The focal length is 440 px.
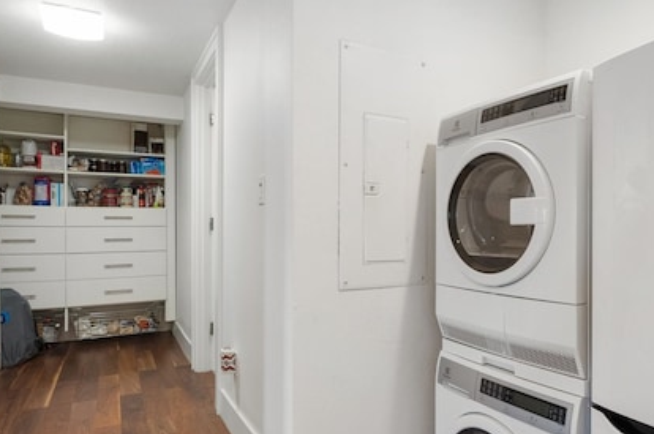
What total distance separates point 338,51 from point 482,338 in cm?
111

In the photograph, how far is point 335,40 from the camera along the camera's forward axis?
1.59 metres

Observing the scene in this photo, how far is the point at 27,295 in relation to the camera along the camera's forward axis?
12.9ft

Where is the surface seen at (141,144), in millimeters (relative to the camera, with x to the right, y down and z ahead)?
(-1832, -706, 4571)

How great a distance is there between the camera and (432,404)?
1705mm

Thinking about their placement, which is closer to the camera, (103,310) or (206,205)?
(206,205)

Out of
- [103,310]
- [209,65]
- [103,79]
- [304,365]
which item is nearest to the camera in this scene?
[304,365]

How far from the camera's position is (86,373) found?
10.8ft

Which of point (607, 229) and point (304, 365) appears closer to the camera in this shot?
point (607, 229)

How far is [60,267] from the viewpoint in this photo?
4.04 metres

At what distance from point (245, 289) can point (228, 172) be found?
0.71 m

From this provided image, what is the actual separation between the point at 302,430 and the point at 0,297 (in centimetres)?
334

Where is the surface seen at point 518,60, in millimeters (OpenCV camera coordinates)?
(913, -734, 2048)

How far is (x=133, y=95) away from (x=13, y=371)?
2.37 metres

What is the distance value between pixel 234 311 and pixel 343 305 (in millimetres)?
963

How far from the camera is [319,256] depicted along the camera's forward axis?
1533mm

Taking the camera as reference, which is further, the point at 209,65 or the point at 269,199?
the point at 209,65

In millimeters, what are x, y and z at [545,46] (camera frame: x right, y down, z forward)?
(1089, -839, 2139)

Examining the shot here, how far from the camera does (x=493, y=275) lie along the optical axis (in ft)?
4.35

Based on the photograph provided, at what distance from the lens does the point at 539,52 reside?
6.97 feet

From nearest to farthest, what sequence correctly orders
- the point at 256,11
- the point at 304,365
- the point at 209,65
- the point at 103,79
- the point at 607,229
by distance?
the point at 607,229, the point at 304,365, the point at 256,11, the point at 209,65, the point at 103,79

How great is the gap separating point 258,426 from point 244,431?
0.66 feet

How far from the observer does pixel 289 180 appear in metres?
1.53
